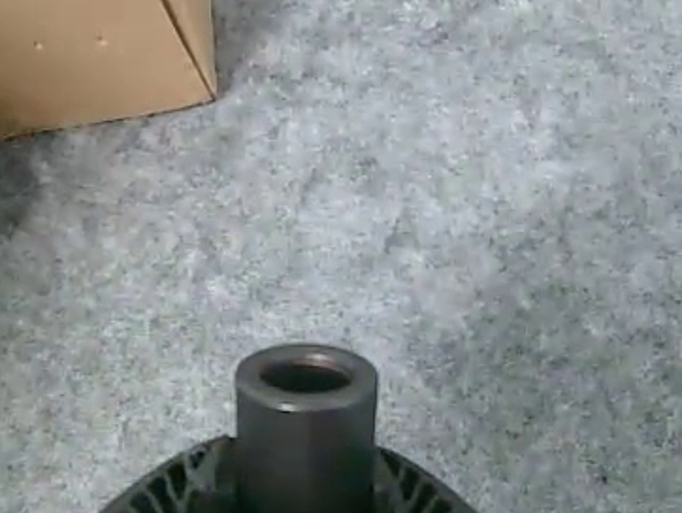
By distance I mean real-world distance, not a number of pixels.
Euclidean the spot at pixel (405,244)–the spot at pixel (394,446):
56 mm
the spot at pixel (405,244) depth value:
236 mm
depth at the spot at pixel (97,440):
226 mm
